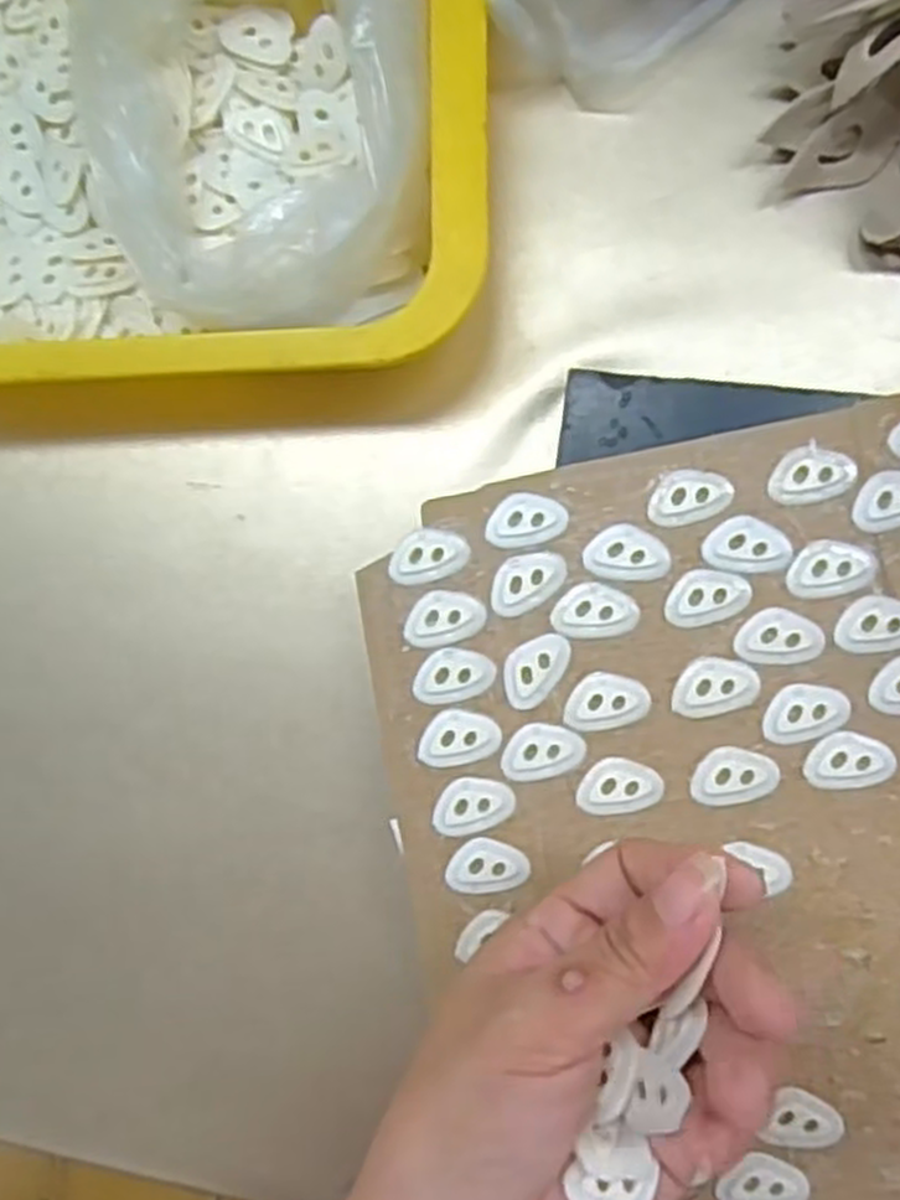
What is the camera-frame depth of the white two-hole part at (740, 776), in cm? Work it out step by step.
Edge pixels: (690, 778), (780, 777)
True span across the view ~ 2.7 cm
Apparent span = sqrt((780 - 690)**2 + (778 - 777)**2) = 90 px
Focal length ~ 960 px
Depth = focal length * true span / apparent span = 960 * 2.7 / 90 = 28.8 cm
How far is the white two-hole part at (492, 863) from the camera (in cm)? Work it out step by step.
Edge pixels: (445, 870), (530, 870)
True span across the view ~ 2.7 cm
Apparent span = 530 - 445 = 85 px
Depth = focal length * true span / apparent span = 960 * 2.7 / 85 = 30.5 cm
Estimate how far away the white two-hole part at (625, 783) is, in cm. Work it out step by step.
Edge pixels: (576, 789), (664, 789)
True span across the view ~ 2.7 cm
Apparent span = 664 - 576 = 88 px
Depth = focal length * true span / apparent span = 960 * 2.7 / 88 = 29.5 cm
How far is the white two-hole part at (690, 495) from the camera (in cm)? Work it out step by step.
Edge pixels: (647, 507), (734, 489)
True span across the view ~ 2.8 cm
Apparent span = sqrt((734 - 647)**2 + (507 - 489)**2) = 89 px
Depth = focal length * true span / apparent span = 960 * 2.8 / 89 = 30.2 cm
